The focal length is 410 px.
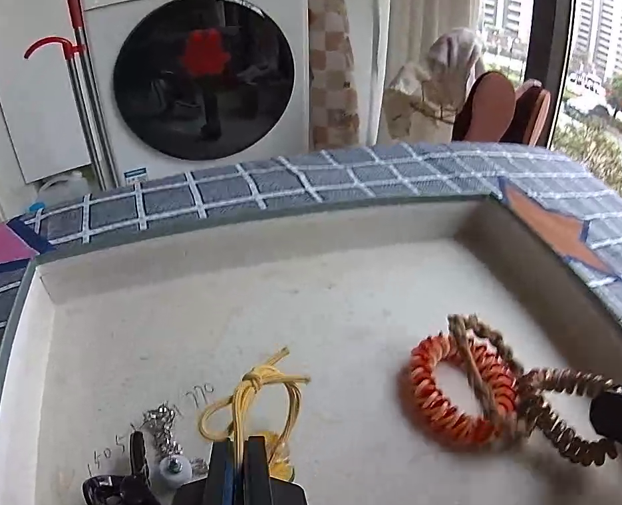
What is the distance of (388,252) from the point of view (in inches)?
9.99

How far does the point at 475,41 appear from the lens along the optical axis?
2.738ft

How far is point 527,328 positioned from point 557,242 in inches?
4.96

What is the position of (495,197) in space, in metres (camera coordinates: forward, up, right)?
(0.261, 0.042, 0.126)

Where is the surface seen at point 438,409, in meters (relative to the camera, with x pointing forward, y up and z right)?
(0.153, -0.060, 0.054)

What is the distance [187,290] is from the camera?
0.21 metres

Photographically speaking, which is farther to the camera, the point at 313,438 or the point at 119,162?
the point at 119,162

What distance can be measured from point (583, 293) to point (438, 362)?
10.1cm

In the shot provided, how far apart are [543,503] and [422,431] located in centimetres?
6.5

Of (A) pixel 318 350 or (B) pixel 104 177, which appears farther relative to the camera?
(B) pixel 104 177

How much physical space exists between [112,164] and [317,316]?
3.449ft

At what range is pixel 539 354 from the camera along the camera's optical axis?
195 mm

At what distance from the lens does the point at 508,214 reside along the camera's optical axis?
0.25 metres

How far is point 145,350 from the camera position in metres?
0.18

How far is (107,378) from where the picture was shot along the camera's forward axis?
0.16 meters

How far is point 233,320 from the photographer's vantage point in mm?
198

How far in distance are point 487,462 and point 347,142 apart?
4.404 feet

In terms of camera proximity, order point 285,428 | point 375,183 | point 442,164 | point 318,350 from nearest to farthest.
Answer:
point 285,428
point 318,350
point 375,183
point 442,164

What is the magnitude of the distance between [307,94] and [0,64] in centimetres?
87.9

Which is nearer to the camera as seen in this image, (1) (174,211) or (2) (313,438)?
(2) (313,438)

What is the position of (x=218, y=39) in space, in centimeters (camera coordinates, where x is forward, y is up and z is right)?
(98.1, 58.4, -21.5)

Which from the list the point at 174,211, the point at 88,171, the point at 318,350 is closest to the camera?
the point at 318,350

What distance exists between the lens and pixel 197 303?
0.680 feet
